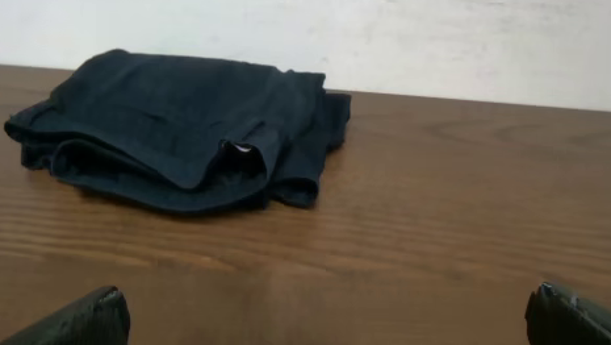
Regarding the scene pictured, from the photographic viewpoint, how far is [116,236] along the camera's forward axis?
34.3 centimetres

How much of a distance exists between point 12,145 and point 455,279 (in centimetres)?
43.8

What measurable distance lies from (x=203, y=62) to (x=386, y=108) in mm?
243

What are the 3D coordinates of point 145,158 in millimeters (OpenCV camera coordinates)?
(-130, -11, 353)

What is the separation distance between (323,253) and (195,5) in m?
0.382

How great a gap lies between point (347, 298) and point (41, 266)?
0.717ft

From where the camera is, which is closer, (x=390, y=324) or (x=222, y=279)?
(x=390, y=324)

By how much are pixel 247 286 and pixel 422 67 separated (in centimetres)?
41.3

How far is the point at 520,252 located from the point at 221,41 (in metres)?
0.443

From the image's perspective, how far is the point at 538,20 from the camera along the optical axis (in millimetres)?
544

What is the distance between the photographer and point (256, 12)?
55.3 centimetres

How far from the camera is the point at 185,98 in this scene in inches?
17.86

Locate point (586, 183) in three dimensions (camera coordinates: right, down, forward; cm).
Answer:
(30.7, 1.2, 44.7)

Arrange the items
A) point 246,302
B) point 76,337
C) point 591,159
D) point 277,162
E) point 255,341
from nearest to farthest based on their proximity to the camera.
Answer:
point 76,337, point 255,341, point 246,302, point 277,162, point 591,159

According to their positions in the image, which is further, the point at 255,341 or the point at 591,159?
the point at 591,159

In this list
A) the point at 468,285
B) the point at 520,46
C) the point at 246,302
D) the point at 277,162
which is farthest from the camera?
the point at 520,46

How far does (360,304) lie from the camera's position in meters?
0.302

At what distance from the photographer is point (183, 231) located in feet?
1.157

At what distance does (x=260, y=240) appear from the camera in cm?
34.9

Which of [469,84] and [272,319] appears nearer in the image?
[272,319]

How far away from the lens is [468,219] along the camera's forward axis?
0.387 metres

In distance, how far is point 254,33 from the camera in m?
0.567

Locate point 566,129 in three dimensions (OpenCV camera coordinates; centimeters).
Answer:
(35.5, -5.8, 55.6)
